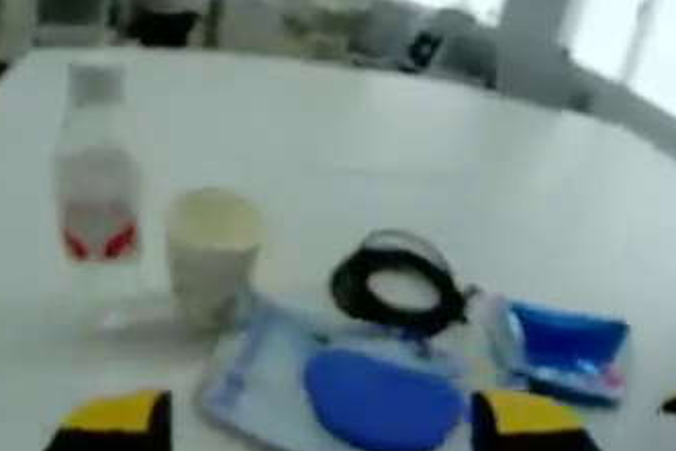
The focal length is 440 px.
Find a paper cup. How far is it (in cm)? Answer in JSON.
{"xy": [211, 225], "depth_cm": 27.1}
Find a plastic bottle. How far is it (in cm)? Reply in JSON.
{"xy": [99, 180], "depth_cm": 21.0}
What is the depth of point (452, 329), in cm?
33.7
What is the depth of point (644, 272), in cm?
49.8
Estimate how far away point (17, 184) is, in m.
0.375
